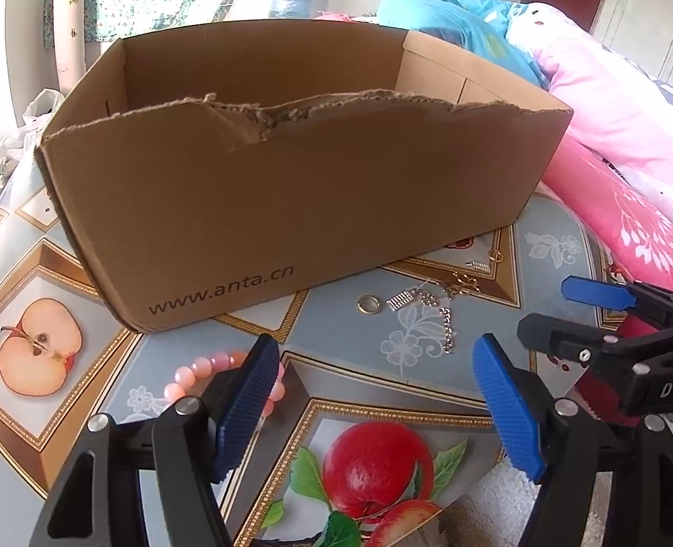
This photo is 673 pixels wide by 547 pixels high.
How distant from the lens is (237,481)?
0.390 feet

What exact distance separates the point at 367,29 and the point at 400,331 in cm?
29.1

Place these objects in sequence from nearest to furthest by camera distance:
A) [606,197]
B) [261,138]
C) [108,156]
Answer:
[108,156]
[261,138]
[606,197]

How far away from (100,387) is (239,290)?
94mm

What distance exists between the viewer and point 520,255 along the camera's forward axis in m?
0.23

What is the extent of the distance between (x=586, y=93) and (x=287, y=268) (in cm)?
54.7

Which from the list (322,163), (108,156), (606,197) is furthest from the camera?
(606,197)

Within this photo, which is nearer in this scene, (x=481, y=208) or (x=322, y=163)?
(x=322, y=163)

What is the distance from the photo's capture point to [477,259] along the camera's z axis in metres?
0.22

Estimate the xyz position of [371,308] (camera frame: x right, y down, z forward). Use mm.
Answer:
(19, 20, 185)

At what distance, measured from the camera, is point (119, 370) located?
14.1 cm

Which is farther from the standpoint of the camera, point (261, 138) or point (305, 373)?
point (305, 373)

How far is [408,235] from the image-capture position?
0.613 ft

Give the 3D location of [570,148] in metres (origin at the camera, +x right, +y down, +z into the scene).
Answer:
(0.326, -0.175, 0.360)

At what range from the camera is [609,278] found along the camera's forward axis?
0.21m

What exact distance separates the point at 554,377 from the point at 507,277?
0.08 meters

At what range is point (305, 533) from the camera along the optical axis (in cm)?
10.8

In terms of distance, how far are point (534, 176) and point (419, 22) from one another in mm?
408

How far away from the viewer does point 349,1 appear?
1657 mm

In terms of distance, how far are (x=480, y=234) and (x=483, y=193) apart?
0.196 ft

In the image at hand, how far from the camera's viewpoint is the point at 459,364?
167 mm

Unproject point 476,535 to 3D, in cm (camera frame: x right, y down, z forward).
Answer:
(6.7, 13.8, 12.1)

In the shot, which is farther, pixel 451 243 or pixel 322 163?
pixel 451 243
